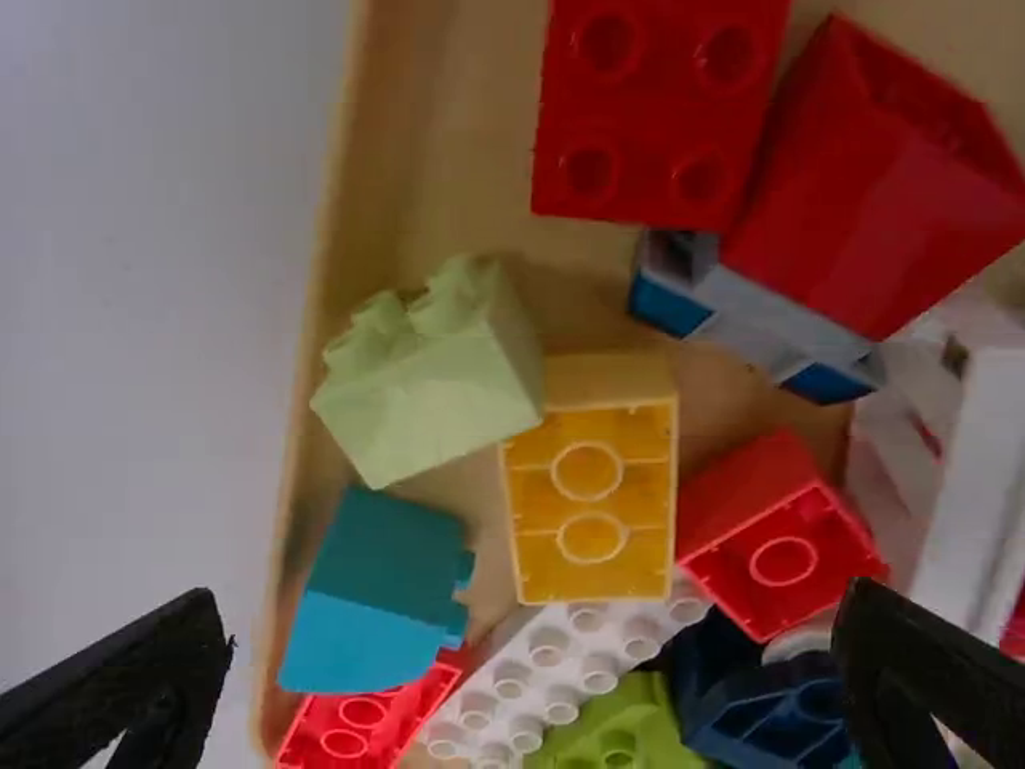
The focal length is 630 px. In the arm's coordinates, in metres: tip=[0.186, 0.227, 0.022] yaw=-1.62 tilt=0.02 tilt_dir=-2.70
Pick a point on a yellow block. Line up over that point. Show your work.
Yellow block: at (590, 523)
Going straight down, the gripper lands at: (527, 505)
Gap right in the picture ≈ 0.013 m
Gap up in the picture ≈ -0.005 m
Picture right, in the arm's axes = (cos(yaw), sin(yaw)) = (cos(-1.62), sin(-1.62)) = (-0.049, -0.999)
Picture up, in the arm's axes = (-sin(yaw), cos(yaw)) = (0.999, -0.049)
Move = gap right * picture right + gap up * picture up = 0.013 * (-0.049, -0.999) + (-0.005) * (0.999, -0.049) = (-0.006, -0.013) m
Goal = tip + move = (0.186, 0.227) + (-0.006, -0.013) = (0.180, 0.214) m
Distance to move = sqrt((-0.006)^2 + (-0.013)^2) = 0.014 m
Already lined up (within 0.02 m)? 0.014 < 0.02, so yes
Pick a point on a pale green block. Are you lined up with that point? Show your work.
Pale green block: at (436, 377)
Going straight down, the gripper lands at: (527, 505)
Gap right in the picture ≈ -0.014 m
Gap up in the picture ≈ 0.031 m
Picture right, in the arm's axes = (cos(yaw), sin(yaw)) = (cos(-1.62), sin(-1.62)) = (-0.049, -0.999)
Picture up, in the arm's axes = (-sin(yaw), cos(yaw)) = (0.999, -0.049)
Move = gap right * picture right + gap up * picture up = -0.014 * (-0.049, -0.999) + 0.031 * (0.999, -0.049) = (0.032, 0.012) m
Goal = tip + move = (0.186, 0.227) + (0.032, 0.012) = (0.218, 0.239) m
Distance to move = sqrt(0.032^2 + 0.012^2) = 0.034 m
Lined up (within 0.02 m)? 0.034 >= 0.02, so no
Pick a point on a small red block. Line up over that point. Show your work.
Small red block: at (782, 529)
Going straight down, the gripper lands at: (527, 505)
Gap right in the picture ≈ 0.050 m
Gap up in the picture ≈ -0.006 m
Picture right, in the arm's axes = (cos(yaw), sin(yaw)) = (cos(-1.62), sin(-1.62)) = (-0.049, -0.999)
Picture up, in the arm's axes = (-sin(yaw), cos(yaw)) = (0.999, -0.049)
Move = gap right * picture right + gap up * picture up = 0.050 * (-0.049, -0.999) + (-0.006) * (0.999, -0.049) = (-0.008, -0.050) m
Goal = tip + move = (0.186, 0.227) + (-0.008, -0.050) = (0.178, 0.177) m
Distance to move = sqrt((-0.008)^2 + (-0.050)^2) = 0.051 m
Already lined up (within 0.02 m)? 0.051 >= 0.02, so no
